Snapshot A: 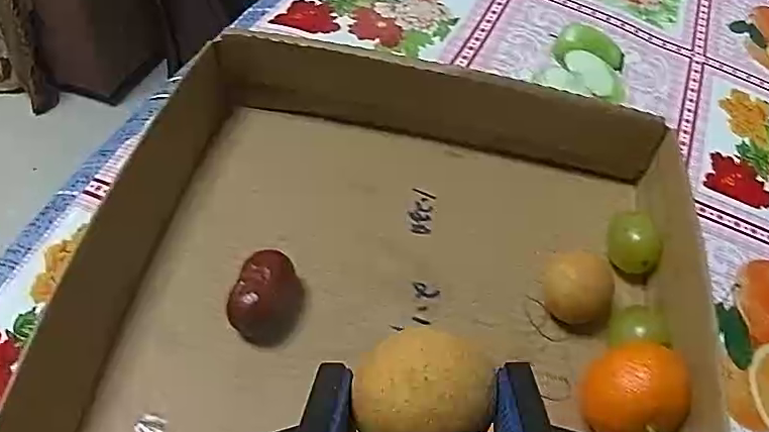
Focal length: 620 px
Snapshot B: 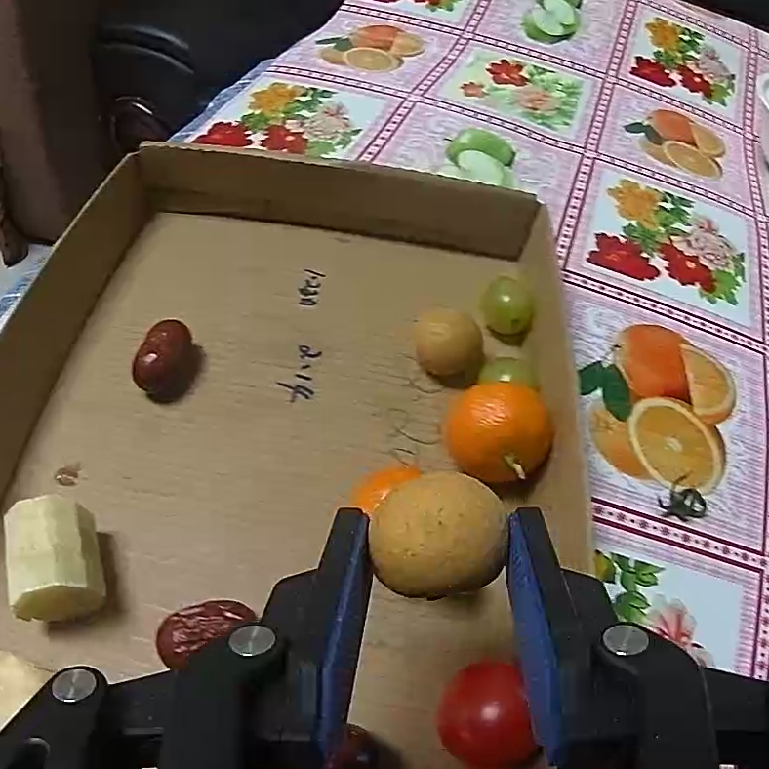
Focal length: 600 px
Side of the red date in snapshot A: left.
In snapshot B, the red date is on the left.
